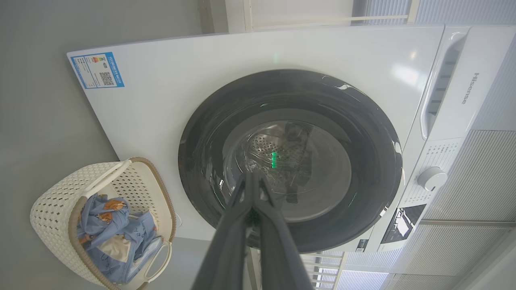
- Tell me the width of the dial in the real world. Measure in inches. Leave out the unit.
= 2.0
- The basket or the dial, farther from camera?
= dial
